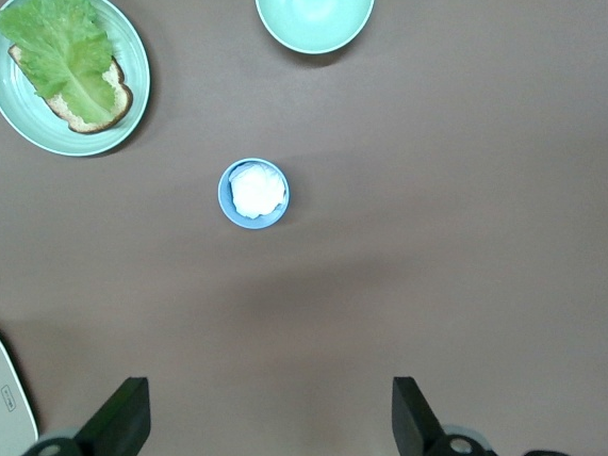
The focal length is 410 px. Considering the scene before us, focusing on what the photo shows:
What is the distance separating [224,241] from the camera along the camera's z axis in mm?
565

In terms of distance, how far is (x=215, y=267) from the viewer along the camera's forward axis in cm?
57.3

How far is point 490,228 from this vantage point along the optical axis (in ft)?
1.86

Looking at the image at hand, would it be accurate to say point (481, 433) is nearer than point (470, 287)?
No

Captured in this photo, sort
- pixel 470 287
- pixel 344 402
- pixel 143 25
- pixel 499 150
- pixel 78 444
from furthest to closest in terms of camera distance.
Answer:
1. pixel 344 402
2. pixel 470 287
3. pixel 499 150
4. pixel 143 25
5. pixel 78 444

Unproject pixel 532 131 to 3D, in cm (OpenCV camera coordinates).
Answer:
(29.9, -12.6, 54.1)

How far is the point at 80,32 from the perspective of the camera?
1.568 feet

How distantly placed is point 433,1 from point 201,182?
0.37m

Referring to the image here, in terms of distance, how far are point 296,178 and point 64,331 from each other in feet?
1.32

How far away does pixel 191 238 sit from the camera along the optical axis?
22.16 inches

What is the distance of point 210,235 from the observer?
1.846 feet

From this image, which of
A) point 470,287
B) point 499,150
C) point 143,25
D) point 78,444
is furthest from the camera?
point 470,287

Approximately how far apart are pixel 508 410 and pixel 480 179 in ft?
1.20

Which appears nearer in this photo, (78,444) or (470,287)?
(78,444)

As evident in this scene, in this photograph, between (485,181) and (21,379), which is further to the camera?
(21,379)

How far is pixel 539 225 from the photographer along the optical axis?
569 mm

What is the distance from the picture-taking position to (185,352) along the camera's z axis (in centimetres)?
60.0

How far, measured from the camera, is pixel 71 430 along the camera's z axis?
0.62 meters

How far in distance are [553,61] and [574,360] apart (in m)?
0.43

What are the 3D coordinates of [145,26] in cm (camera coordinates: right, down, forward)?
(-19.5, -24.8, 50.3)

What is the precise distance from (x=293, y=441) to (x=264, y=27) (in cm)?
59.6

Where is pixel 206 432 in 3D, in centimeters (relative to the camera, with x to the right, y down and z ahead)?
(-15.2, 31.6, 63.1)

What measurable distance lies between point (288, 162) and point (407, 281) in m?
0.24
